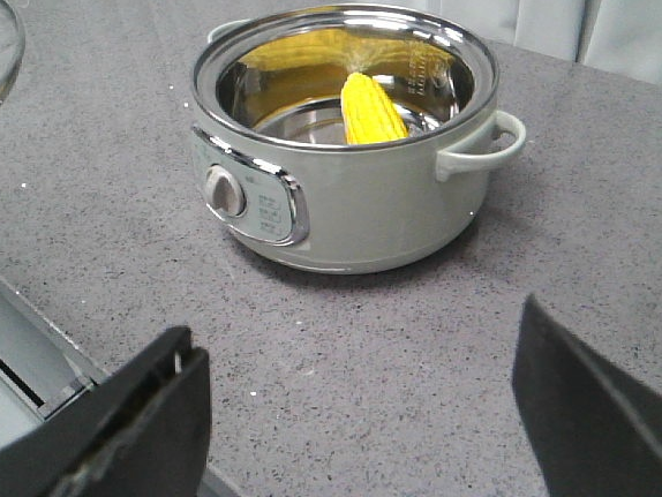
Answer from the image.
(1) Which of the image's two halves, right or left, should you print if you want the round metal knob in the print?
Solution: left
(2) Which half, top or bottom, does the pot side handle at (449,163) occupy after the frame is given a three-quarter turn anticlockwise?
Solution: bottom
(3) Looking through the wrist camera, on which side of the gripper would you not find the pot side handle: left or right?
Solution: left
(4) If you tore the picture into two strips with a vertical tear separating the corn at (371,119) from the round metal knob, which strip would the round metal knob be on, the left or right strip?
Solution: left
